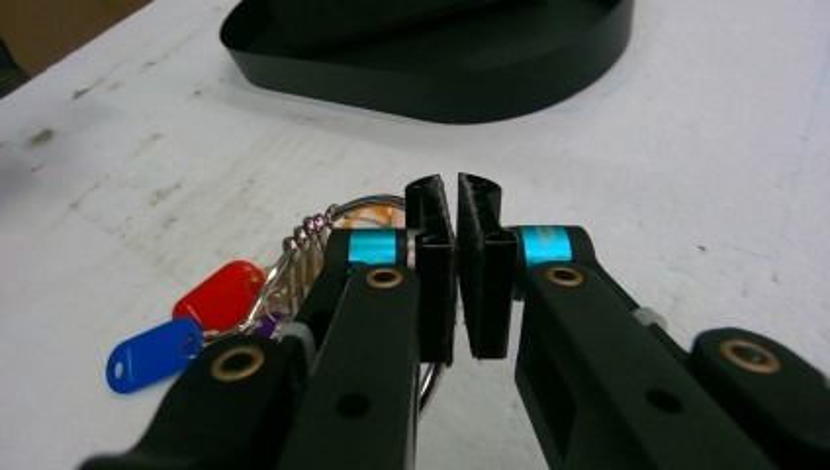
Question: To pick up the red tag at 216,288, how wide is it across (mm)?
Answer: approx. 32 mm

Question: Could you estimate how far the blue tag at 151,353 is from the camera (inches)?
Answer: approx. 6.7 in

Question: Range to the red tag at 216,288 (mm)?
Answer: approx. 179 mm

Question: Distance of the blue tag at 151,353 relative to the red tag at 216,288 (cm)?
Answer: approx. 3.5 cm

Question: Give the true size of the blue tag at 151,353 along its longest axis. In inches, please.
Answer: approx. 1.8 in

